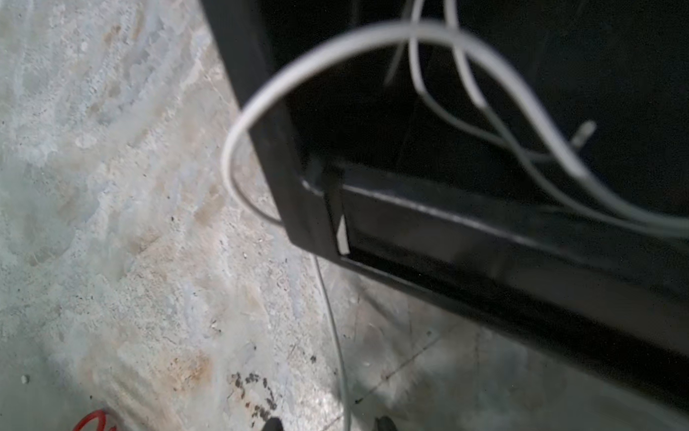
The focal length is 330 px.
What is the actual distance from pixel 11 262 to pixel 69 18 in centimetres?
13.5

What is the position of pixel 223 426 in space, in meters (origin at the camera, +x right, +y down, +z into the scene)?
(-0.047, 0.078, 0.123)

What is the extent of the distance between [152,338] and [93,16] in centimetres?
15.0

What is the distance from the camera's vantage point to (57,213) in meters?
0.173

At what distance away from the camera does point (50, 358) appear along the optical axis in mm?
171

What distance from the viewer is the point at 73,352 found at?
0.534 ft

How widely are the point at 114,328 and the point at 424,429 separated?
0.145m

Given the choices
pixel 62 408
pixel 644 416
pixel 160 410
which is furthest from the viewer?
pixel 62 408

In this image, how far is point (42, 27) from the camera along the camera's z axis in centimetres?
18.5

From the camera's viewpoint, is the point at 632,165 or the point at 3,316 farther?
the point at 3,316

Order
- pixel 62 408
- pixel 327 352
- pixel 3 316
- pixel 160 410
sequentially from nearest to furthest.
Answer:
pixel 327 352, pixel 160 410, pixel 62 408, pixel 3 316

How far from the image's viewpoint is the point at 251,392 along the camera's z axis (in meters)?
0.119

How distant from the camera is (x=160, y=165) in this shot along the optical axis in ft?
0.470

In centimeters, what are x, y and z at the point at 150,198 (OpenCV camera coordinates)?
(-8.6, -0.6, 14.5)

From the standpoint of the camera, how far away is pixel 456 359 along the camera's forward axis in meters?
0.094

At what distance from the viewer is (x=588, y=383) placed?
0.269 feet

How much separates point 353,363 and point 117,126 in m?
0.147

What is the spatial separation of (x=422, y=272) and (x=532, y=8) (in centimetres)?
7.0

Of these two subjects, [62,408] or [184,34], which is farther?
[62,408]

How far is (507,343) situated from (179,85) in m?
0.149

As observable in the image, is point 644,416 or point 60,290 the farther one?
point 60,290

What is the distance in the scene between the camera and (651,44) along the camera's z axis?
0.080 meters

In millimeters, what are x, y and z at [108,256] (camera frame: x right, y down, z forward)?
(-114, 19, 155)
